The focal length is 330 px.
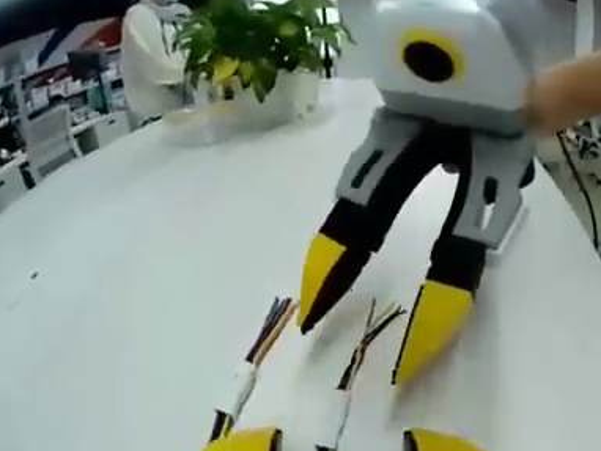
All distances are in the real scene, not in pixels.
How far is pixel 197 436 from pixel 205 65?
735 mm

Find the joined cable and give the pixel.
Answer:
(335,414)

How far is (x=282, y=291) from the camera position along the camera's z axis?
23.8 cm

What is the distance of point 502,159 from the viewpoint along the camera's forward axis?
0.133 metres

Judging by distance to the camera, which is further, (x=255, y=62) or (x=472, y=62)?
(x=255, y=62)

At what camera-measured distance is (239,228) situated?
1.073 feet

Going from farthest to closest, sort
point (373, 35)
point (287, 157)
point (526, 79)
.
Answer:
point (287, 157), point (373, 35), point (526, 79)

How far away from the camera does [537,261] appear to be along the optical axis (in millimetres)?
232

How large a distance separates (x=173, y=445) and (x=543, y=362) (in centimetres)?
22.2

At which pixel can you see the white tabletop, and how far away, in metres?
(84,296), 0.261 metres

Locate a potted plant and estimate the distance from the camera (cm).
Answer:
(254, 36), 58.7 cm

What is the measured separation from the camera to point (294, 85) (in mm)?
652

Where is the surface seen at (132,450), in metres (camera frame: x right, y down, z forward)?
(-0.099, 0.116, 0.133)

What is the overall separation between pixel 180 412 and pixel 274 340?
0.246 feet

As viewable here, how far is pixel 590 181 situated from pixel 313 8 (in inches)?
126.57

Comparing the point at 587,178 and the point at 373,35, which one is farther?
the point at 587,178

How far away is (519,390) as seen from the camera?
13.6cm

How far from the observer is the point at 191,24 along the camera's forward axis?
1.998 ft

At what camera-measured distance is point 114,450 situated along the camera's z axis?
0.132 meters

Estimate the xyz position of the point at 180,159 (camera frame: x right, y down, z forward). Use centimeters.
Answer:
(-23.2, -13.1, 59.8)
